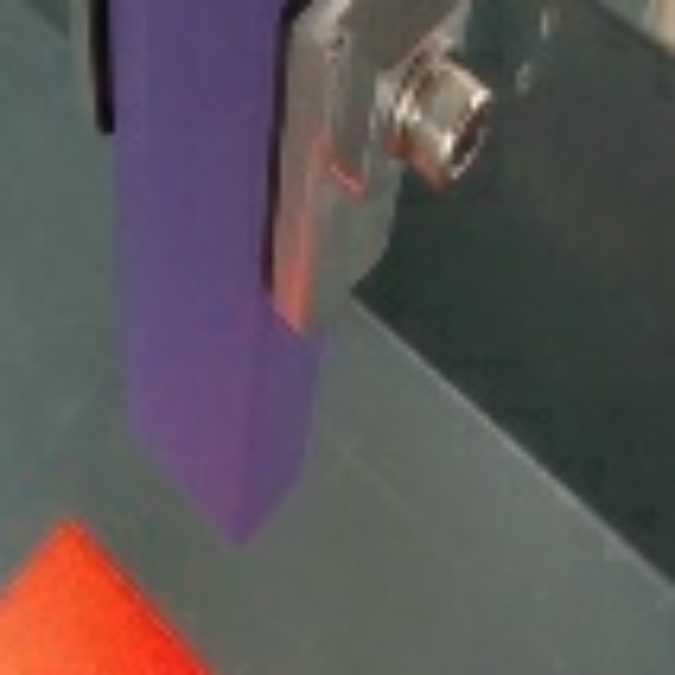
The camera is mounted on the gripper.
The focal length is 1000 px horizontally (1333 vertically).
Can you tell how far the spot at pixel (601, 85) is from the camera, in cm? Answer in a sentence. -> The spot at pixel (601, 85) lies at roughly 38.8 centimeters from the camera.
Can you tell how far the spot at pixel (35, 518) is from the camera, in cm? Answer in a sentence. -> The spot at pixel (35, 518) lies at roughly 41.5 centimeters from the camera.
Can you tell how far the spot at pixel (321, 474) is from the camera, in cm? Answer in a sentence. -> The spot at pixel (321, 474) lies at roughly 44.8 centimeters from the camera.
